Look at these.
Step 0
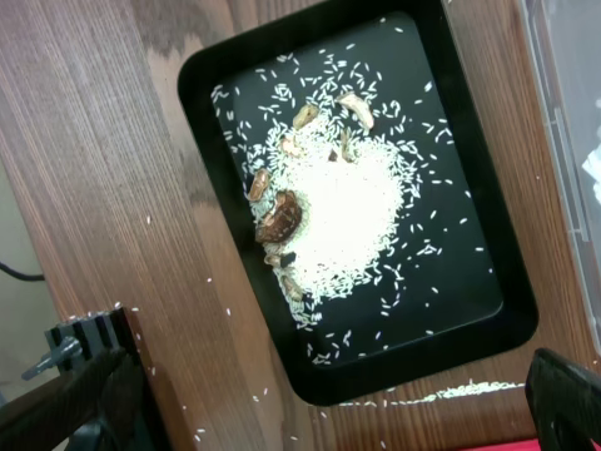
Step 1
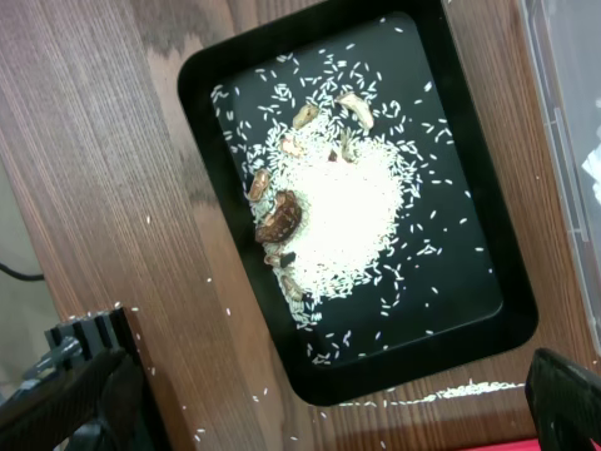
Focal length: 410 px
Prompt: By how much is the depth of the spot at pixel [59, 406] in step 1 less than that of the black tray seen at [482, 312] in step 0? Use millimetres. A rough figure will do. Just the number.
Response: 241

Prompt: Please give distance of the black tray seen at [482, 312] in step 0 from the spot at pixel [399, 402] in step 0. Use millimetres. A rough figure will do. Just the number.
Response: 102

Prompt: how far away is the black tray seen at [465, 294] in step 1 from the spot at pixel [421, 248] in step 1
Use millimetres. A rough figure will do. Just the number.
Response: 52

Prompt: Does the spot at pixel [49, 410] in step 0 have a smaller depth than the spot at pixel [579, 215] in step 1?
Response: Yes

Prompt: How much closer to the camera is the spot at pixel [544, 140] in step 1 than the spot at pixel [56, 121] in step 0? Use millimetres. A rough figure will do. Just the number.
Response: 46

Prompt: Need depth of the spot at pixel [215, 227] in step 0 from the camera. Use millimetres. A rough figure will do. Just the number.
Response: 333

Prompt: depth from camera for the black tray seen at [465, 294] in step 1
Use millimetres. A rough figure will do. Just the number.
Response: 314

